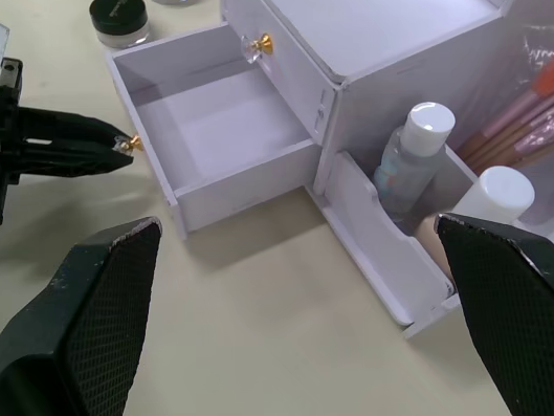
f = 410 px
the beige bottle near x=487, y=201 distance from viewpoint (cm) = 19.0
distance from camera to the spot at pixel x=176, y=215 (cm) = 25.4
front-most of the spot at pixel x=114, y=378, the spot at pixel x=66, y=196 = spot at pixel x=114, y=378
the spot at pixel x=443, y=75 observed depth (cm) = 25.2
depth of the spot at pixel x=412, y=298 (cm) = 24.5
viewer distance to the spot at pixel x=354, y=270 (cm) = 29.1
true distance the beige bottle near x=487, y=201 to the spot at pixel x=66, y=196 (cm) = 27.3
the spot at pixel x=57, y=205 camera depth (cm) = 29.1
